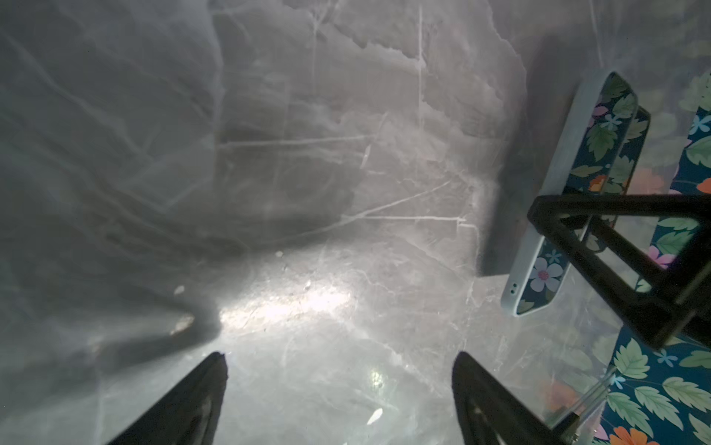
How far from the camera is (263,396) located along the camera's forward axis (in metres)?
0.125

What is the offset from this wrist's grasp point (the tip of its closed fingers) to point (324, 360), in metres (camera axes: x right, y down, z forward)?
(-0.008, 0.020, 0.045)

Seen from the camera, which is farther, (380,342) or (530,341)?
(530,341)

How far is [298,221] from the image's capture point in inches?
4.45

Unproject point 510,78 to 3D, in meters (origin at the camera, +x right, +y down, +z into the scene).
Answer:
(0.113, -0.090, 0.163)

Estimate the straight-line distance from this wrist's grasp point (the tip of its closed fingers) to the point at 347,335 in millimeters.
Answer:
50

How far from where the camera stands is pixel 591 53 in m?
0.206

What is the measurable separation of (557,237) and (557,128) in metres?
0.116

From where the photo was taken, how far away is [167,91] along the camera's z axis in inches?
3.19

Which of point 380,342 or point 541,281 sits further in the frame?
point 541,281

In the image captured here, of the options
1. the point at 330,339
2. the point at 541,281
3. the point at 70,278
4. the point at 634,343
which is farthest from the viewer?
the point at 634,343

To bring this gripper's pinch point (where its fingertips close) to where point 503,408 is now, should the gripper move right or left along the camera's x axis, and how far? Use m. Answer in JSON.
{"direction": "right", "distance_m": 0.048}

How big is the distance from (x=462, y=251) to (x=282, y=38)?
163 millimetres

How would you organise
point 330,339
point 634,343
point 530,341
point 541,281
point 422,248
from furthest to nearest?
point 634,343
point 530,341
point 541,281
point 422,248
point 330,339

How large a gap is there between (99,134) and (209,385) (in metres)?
0.081

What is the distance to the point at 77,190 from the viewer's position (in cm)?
7.6

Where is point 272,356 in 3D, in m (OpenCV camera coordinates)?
(-0.034, 0.060, 0.122)

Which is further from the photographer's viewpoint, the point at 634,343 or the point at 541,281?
the point at 634,343

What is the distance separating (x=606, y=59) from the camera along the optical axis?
221 mm

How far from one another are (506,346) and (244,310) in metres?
0.267

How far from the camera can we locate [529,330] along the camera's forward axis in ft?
0.892

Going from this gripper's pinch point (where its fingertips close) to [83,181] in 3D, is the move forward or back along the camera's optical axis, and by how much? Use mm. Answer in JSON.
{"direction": "back", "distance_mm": 18}

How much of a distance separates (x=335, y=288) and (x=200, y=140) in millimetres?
87

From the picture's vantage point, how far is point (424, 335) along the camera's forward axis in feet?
0.590

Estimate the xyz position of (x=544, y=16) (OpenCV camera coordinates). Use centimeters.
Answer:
(13.8, -13.1, 16.7)

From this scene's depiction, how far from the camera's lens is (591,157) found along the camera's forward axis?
190mm

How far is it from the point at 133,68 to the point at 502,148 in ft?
0.673
